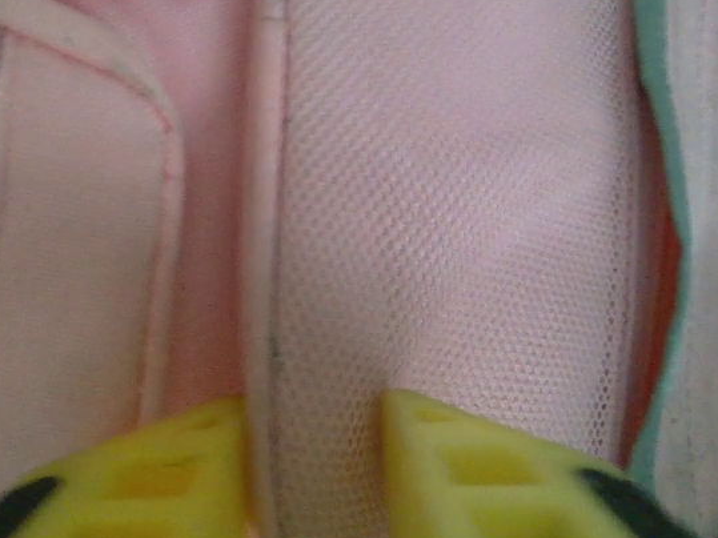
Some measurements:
Is the soft pink student bag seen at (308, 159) higher or lower than the gripper's aim point in the wrist camera, and by what distance? Report lengths in centimeters. A rough figure will do. Return JSON. Use signs: + is down. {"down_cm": -4}
Along the direction of approach, how far does the soft pink student bag lie ahead of the tips? Report lengths in centimeters. A rough figure will do. Return JSON. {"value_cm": 2}
